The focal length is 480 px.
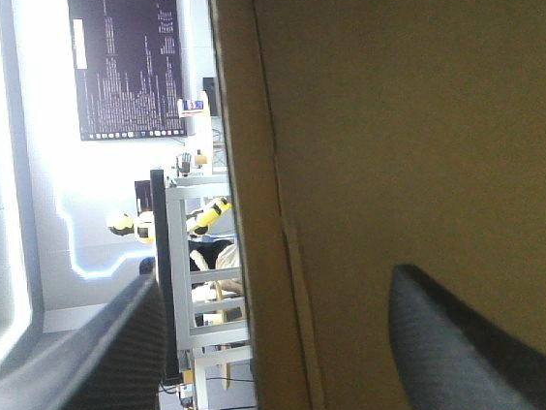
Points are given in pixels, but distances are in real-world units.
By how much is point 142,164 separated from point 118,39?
1.267 metres

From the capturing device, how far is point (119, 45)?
15.469 feet

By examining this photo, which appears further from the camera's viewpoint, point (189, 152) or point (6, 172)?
point (6, 172)

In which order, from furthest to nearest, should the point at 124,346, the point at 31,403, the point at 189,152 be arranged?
the point at 189,152
the point at 124,346
the point at 31,403

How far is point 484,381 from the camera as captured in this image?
0.073 m

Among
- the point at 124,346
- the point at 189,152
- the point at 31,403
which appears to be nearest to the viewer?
the point at 31,403

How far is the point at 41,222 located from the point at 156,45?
81.97 inches

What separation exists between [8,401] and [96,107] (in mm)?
5051

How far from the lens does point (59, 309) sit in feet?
15.632

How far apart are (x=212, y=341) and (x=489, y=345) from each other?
5.586 ft

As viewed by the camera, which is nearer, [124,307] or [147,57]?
[124,307]

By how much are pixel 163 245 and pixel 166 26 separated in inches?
149.70

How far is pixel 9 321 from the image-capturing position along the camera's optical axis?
4.242 m

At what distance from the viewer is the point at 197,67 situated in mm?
4863

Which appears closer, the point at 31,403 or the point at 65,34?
the point at 31,403

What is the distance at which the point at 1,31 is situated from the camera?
4.212m

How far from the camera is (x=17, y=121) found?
4494 millimetres

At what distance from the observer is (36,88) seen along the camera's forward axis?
4.592m

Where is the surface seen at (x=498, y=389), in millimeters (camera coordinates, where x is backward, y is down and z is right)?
(-69, 26, 31)

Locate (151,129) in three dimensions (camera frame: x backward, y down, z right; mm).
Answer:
(-4823, -769, -1233)

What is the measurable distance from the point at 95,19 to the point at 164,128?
1.241 metres

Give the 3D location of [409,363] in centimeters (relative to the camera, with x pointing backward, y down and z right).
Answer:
(-10.7, 3.4, 3.0)

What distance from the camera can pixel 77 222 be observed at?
473.5cm
